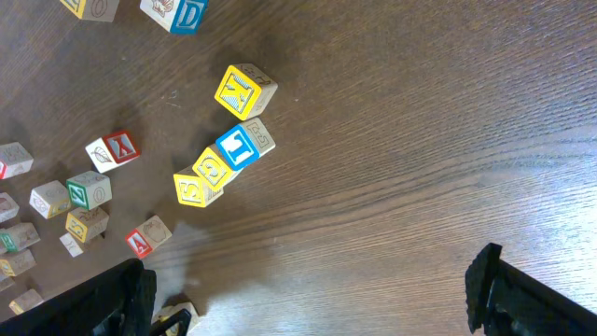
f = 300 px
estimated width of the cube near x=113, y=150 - 4 cm.
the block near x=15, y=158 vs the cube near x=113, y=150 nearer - The cube.
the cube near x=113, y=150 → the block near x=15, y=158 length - 19 cm.
